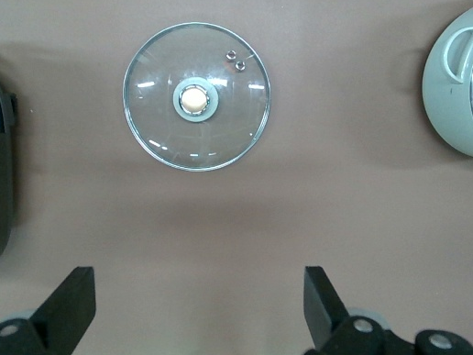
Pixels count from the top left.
Looking at this photo, what's the depth of the lid at pixel (196,94)?
1: 297 millimeters 2: 527 millimeters 3: 935 millimeters 4: 1661 millimeters
2

Edge to edge, how wide is the lid at pixel (196,94)?
1: 54 millimeters 2: 238 millimeters 3: 113 millimeters 4: 501 millimeters
2

